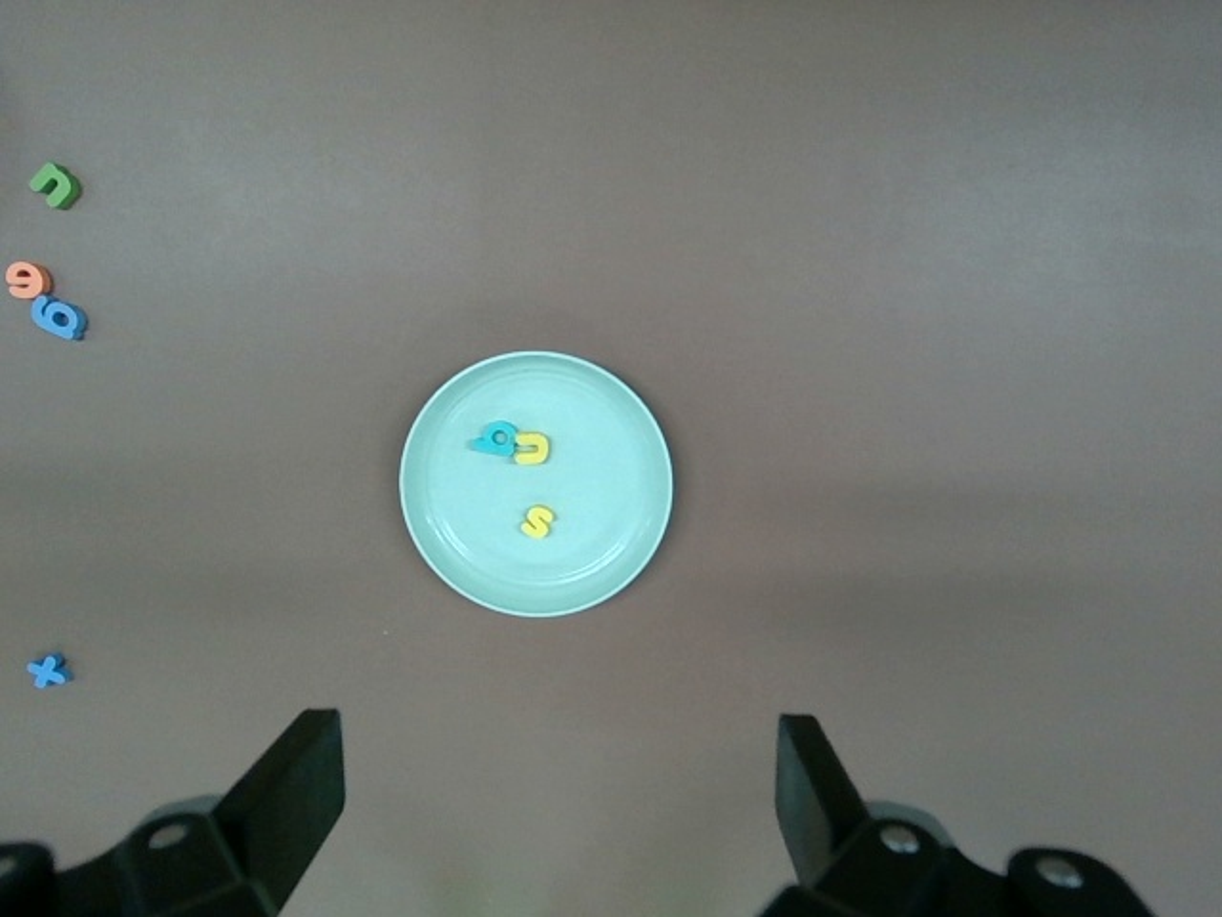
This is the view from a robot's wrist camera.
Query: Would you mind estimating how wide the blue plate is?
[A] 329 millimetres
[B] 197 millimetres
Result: [B]
